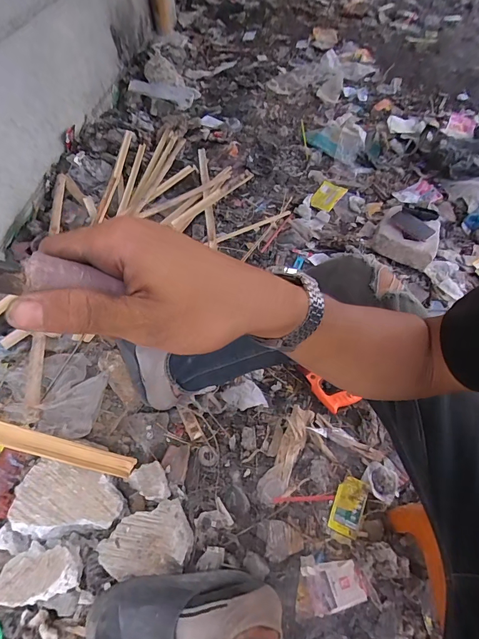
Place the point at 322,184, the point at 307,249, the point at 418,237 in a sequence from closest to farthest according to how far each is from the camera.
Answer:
1. the point at 418,237
2. the point at 307,249
3. the point at 322,184

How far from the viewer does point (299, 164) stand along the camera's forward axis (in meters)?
1.428

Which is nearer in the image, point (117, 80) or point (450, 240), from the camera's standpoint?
point (450, 240)

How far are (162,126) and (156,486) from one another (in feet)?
4.760

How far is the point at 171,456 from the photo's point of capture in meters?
0.804

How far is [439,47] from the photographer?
1.870m

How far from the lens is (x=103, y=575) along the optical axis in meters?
0.670

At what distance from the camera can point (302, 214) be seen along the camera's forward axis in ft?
4.100

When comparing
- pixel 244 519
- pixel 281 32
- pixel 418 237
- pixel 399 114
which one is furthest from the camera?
pixel 281 32

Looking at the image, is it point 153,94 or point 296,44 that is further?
point 296,44

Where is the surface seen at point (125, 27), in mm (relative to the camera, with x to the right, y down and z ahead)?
(-521, -1336, 1655)

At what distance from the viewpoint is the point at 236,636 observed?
514 millimetres

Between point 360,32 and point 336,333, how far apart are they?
95.42 inches

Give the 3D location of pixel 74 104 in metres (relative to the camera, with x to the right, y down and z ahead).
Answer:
(-0.637, -0.832, 1.399)

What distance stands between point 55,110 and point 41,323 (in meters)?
1.475

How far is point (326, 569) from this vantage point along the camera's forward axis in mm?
654

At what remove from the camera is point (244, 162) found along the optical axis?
1383 mm

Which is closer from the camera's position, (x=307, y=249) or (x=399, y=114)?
(x=307, y=249)

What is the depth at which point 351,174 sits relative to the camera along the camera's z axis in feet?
4.526

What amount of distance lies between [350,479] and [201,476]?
310 mm

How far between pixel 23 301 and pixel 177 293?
7.1 cm

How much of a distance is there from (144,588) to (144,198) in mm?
1098

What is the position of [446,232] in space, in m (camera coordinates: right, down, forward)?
(0.695, -0.291, 1.218)
